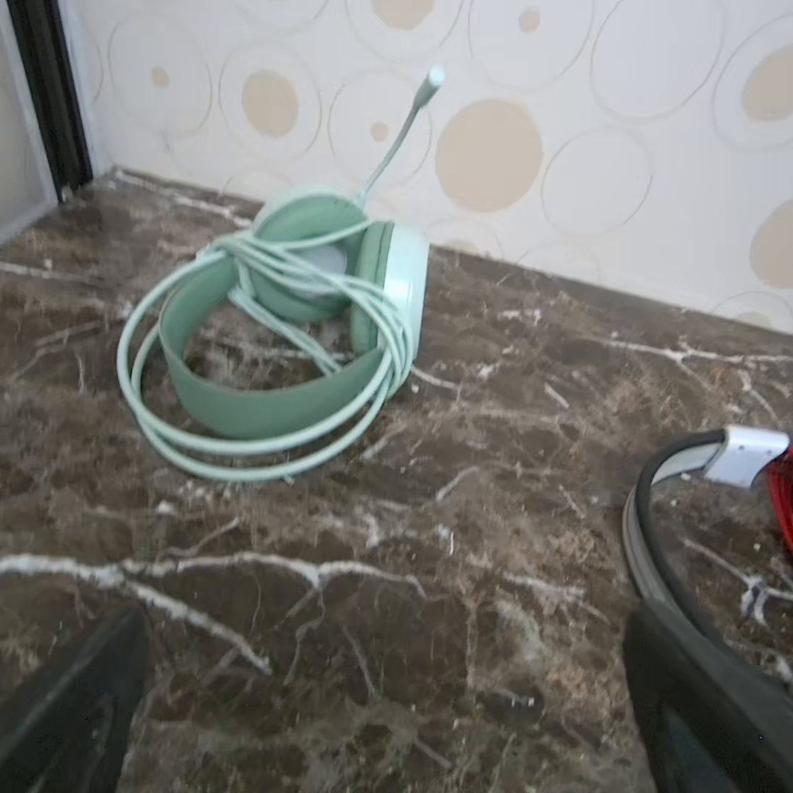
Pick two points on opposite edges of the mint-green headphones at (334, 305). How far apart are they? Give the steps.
Physical span ≈ 15.5 cm
Endpoints: (260, 211), (398, 387)
Span in pixels = √((398 - 260)² + (387 - 211)²) = 224 px
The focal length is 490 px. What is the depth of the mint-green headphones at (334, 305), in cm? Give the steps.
Depth = focal length × physical span / span in pixels = 490 × 15.5 / 224 = 33.9 cm
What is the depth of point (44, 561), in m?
0.24
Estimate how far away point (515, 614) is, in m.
0.27
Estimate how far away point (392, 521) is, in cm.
29.1
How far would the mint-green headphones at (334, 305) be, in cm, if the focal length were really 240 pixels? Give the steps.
Depth = focal length × physical span / span in pixels = 240 × 15.5 / 224 = 16.6 cm
